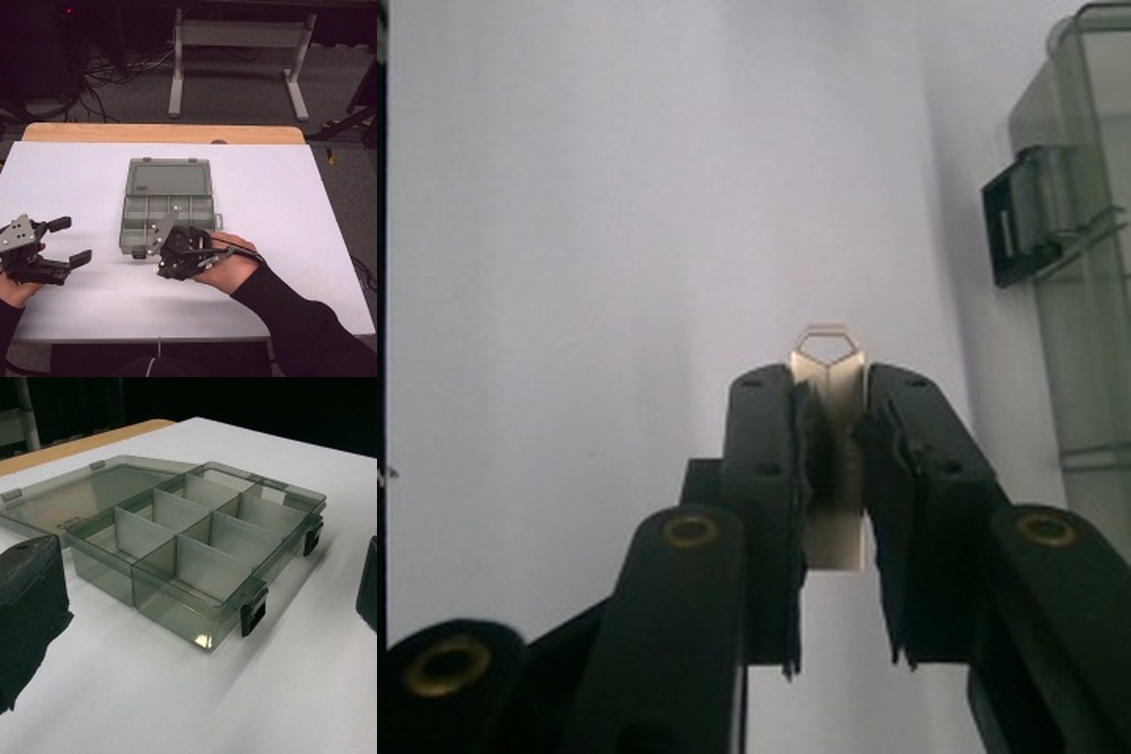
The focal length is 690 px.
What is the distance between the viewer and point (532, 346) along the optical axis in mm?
171

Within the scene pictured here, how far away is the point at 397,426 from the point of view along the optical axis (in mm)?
167

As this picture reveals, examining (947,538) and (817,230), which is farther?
(817,230)

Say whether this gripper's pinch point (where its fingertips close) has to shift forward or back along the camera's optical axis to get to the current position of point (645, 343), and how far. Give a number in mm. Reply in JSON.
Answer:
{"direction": "forward", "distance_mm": 60}

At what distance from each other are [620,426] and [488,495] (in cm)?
3.5

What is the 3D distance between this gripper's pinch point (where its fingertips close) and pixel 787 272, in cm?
7.3

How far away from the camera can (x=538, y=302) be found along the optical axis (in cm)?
17.3

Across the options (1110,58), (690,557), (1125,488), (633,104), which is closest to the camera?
(690,557)

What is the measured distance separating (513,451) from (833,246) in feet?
0.313

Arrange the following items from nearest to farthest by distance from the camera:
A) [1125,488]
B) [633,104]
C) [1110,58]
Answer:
[1125,488], [1110,58], [633,104]

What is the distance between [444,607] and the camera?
161 mm

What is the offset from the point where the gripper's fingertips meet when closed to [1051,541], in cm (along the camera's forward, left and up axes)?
(-4.8, -1.6, -0.9)

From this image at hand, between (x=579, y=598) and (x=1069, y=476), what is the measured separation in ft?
0.401

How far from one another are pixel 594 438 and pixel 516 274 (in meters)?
0.046

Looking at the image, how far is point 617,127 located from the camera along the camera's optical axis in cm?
18.1

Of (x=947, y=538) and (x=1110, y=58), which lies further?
(x=1110, y=58)

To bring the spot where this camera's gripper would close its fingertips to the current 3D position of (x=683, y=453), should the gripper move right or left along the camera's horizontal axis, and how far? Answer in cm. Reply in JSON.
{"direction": "left", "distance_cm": 2.9}

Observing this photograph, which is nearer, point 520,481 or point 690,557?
point 690,557

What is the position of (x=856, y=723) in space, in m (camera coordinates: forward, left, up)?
(0.160, -0.024, -0.082)

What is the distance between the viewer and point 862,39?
18.8 centimetres

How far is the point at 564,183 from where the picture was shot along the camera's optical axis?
17.7 centimetres

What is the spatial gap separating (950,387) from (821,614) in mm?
65

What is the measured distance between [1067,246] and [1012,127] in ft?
0.165

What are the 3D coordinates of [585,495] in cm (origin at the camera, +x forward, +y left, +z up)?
(16.6, 4.0, -2.8)

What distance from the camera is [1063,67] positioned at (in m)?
0.146

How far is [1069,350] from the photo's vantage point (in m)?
0.159

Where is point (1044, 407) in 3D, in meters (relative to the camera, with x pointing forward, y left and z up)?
(0.174, -0.075, -0.008)
